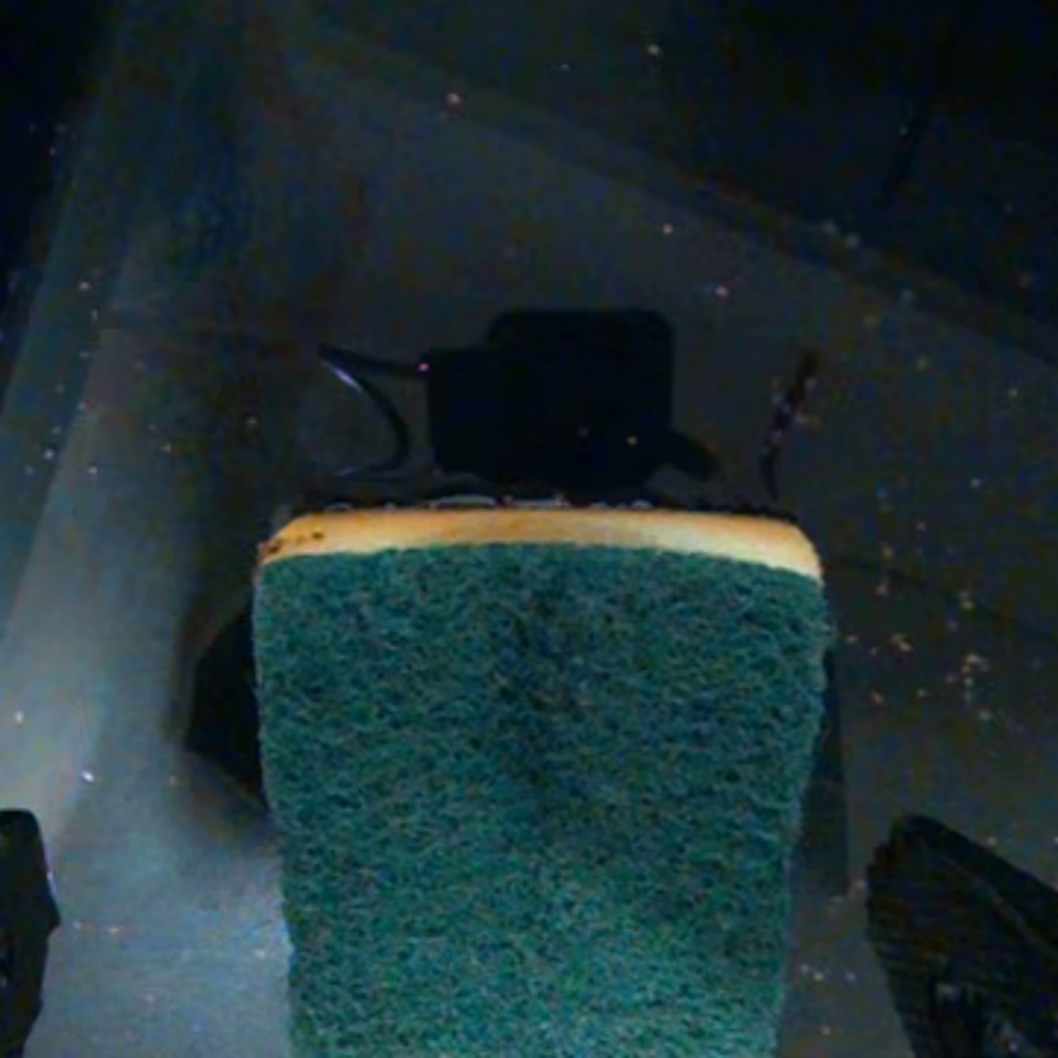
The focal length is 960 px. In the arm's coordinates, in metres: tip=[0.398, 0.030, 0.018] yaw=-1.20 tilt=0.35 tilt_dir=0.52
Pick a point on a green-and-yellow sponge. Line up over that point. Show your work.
Green-and-yellow sponge: pixel (536, 765)
Spot straight below the gripper: (449, 870)
Error right in the picture ≈ 0.009 m
Error up in the picture ≈ 0.012 m
Picture right, in the arm's axes = (cos(yaw), sin(yaw)) = (cos(-1.20), sin(-1.20)) = (0.362, -0.932)
Picture up, in the arm's axes = (-sin(yaw), cos(yaw)) = (0.932, 0.362)
Move = error right × picture right + error up × picture up = 0.009 × (0.362, -0.932) + 0.012 × (0.932, 0.362) = (0.014, -0.004) m
Goal = tip + move = (0.398, 0.030) + (0.014, -0.004) = (0.412, 0.026) m
Distance to move = √(0.014² + (-0.004)²) = 0.015 m
Already lined up (within 0.02 m)? 0.015 < 0.02, so yes
